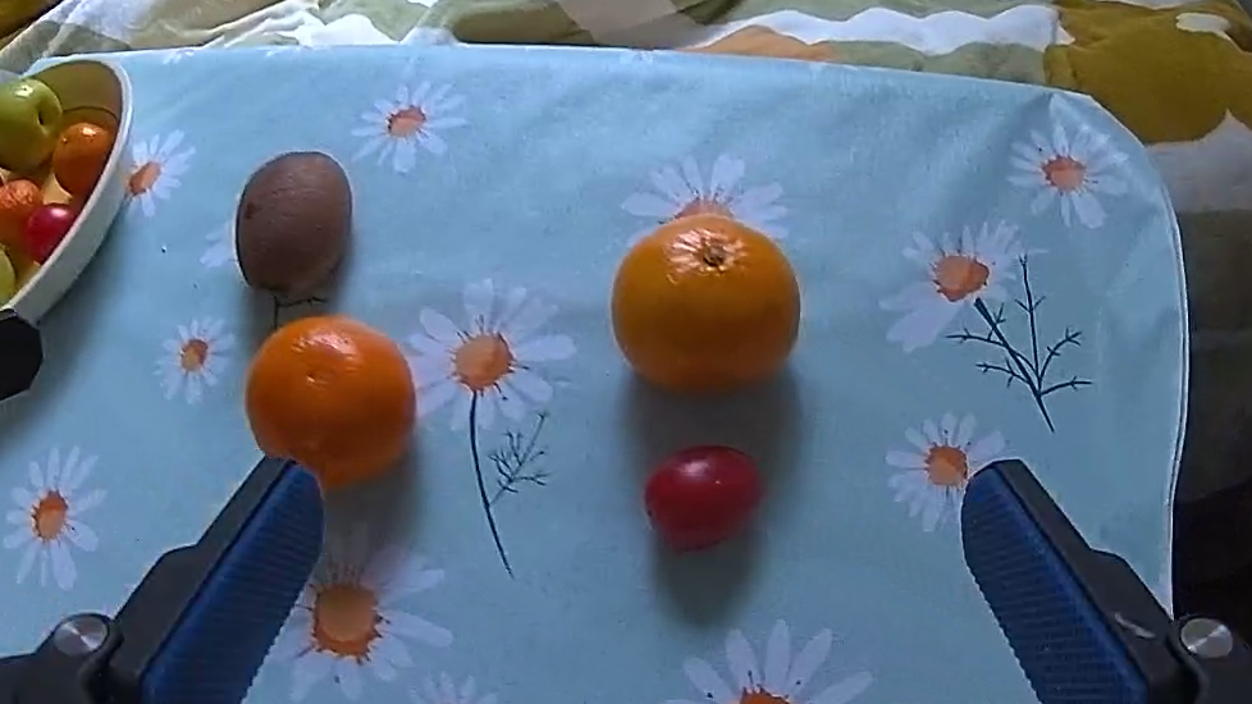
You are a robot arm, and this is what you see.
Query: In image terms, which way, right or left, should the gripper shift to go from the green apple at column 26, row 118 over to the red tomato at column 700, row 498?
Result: right
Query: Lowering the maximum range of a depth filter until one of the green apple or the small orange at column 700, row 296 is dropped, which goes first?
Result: the green apple
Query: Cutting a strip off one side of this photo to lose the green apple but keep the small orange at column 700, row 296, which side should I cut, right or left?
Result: left
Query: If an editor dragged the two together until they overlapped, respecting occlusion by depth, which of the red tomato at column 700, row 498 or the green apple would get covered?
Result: the green apple
